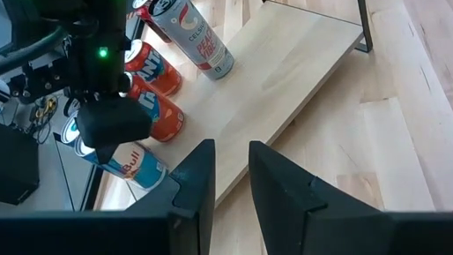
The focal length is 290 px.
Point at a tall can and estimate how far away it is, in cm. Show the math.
Pixel: (177, 16)
Edges: (179, 46), (205, 21)
Size in pixels = sqrt((205 - 179)**2 + (46 - 21)**2) = 36 px
Actual size ~ 5.2 cm
Depth = focal length * actual size / size in pixels = 290 * 5.2 / 36 = 41.9 cm
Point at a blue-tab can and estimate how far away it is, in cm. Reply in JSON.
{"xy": [134, 165], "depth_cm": 37.1}
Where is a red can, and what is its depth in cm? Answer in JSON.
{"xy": [147, 64], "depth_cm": 53.1}
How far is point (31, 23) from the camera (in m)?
0.195
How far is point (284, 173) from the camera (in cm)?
7.6
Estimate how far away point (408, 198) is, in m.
0.300
